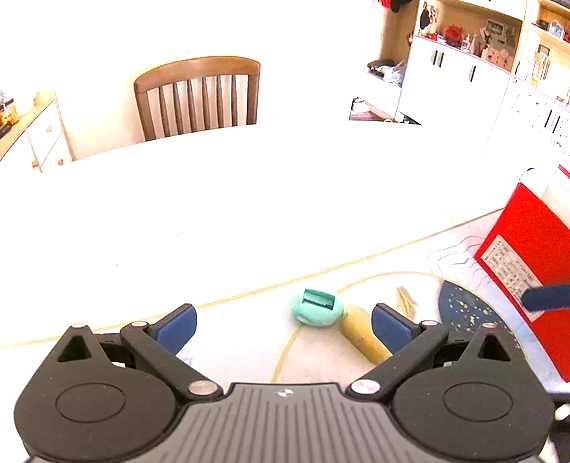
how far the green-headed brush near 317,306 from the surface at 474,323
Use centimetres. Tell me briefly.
Approximately 15.6 cm.
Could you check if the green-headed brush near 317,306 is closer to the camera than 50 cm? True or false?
True.
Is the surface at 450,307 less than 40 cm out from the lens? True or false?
True.
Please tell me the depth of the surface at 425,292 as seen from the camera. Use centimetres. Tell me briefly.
The depth is 22.5 cm.
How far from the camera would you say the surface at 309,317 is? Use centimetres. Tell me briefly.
It's 18.6 cm away.
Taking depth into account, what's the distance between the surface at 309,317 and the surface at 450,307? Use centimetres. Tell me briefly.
approx 13.7 cm
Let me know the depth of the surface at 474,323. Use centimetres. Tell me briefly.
Looks like 20.1 cm.
